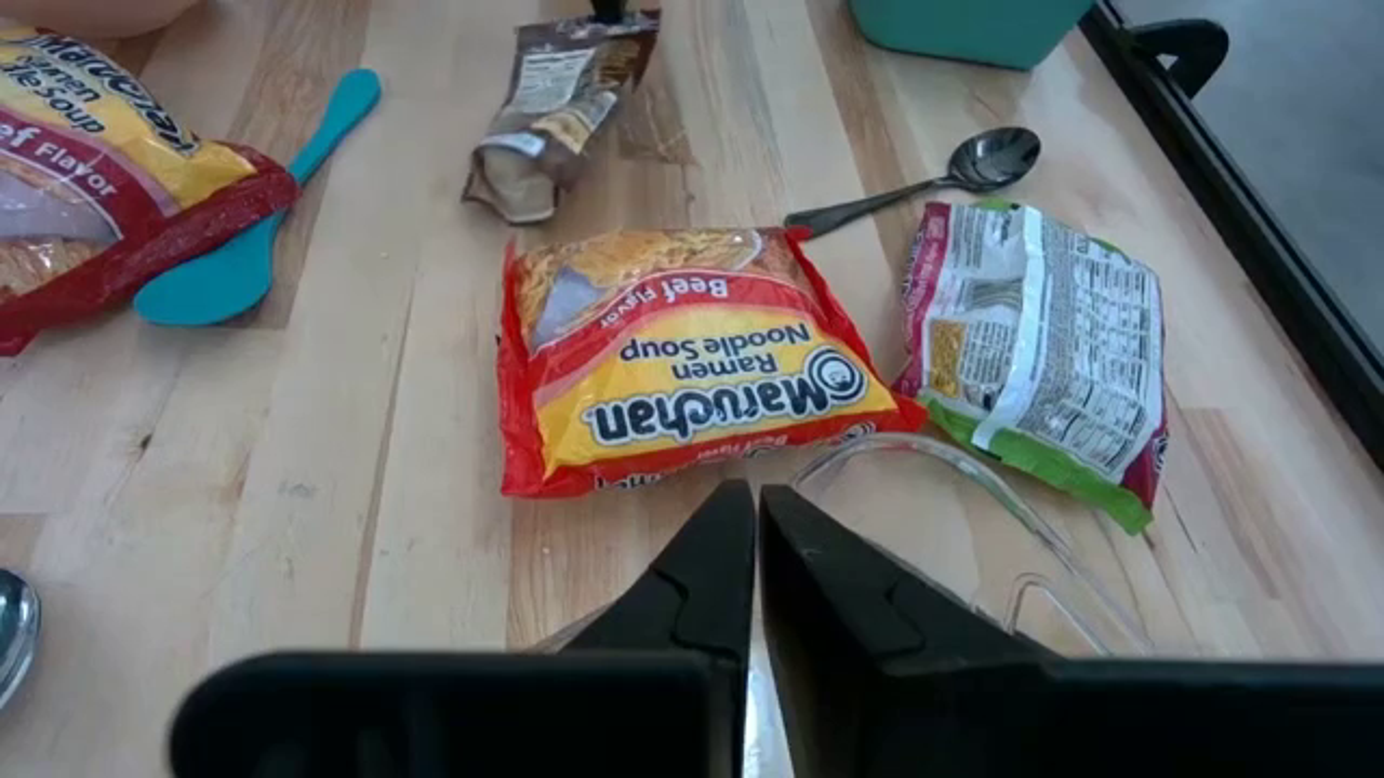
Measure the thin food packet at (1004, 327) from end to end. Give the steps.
Physical size ≈ 11.7 cm
Endpoints: (906, 275), (1164, 412)
Size in the image = √((1164 - 906)² + (412 - 275)²) = 292 px
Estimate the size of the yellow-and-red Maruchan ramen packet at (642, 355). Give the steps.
Physical size ≈ 13.6 cm
Endpoints: (500, 379), (850, 322)
Size in the image = √((850 - 500)² + (379 - 322)²) = 355 px
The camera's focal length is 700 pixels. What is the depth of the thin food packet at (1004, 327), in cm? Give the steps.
Distance = focal length · physical size / size in the image = 700 · 11.7 / 292 = 28.0 cm
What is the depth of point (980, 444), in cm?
27.1
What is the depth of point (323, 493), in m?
0.24
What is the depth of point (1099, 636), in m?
0.26
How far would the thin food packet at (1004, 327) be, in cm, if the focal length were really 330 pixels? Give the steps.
Distance = focal length · physical size / size in the image = 330 · 11.7 / 292 = 13.2 cm
